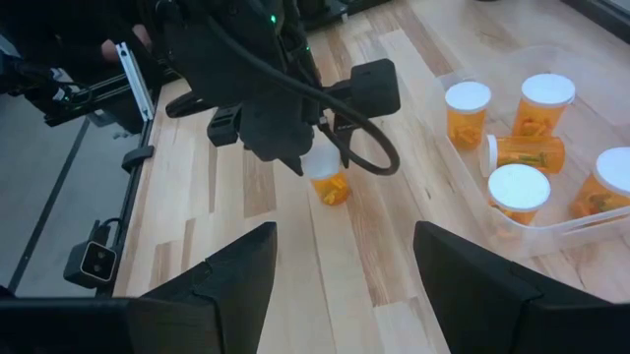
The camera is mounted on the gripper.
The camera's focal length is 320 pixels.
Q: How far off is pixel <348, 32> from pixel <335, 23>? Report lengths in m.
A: 0.055 metres.
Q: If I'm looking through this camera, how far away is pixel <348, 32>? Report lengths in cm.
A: 60.2 centimetres.
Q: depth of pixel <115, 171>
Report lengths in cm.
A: 181.0 centimetres.
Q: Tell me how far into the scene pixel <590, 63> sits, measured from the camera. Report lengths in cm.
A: 40.6 centimetres.
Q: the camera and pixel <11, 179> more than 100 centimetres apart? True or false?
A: True.
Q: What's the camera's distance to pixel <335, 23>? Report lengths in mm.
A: 636 millimetres.
